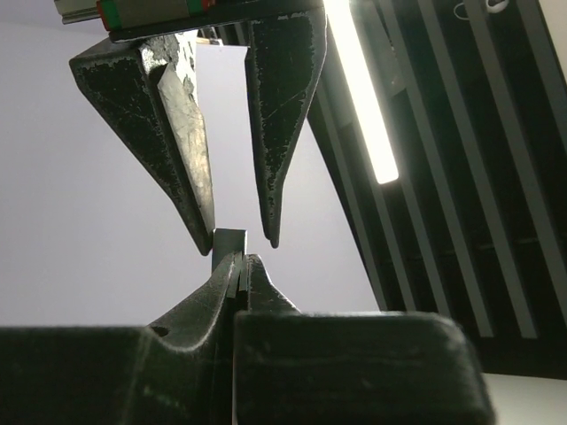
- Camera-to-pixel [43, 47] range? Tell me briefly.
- About 65 cm.
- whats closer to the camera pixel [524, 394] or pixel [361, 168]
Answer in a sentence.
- Pixel [524, 394] is closest.
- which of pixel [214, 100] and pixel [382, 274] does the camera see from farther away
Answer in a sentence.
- It would be pixel [382, 274].
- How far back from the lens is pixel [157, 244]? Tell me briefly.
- Maybe 66 cm.
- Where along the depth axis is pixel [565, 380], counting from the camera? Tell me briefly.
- 156 cm or so.
